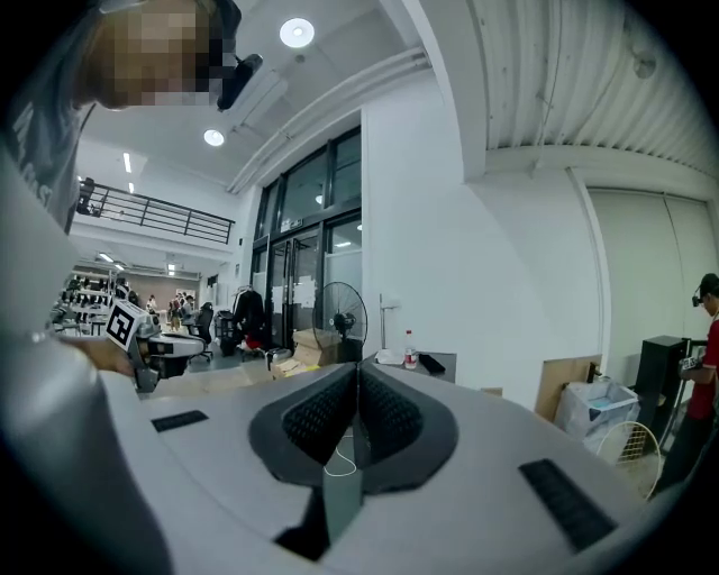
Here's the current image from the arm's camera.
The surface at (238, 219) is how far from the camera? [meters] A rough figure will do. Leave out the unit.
4.51

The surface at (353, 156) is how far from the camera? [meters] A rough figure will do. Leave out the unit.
2.75

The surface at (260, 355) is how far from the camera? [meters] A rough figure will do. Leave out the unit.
3.20

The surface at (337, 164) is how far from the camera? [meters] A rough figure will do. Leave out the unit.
2.95

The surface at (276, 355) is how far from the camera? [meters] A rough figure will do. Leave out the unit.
1.93

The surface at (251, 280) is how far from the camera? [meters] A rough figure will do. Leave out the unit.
4.09

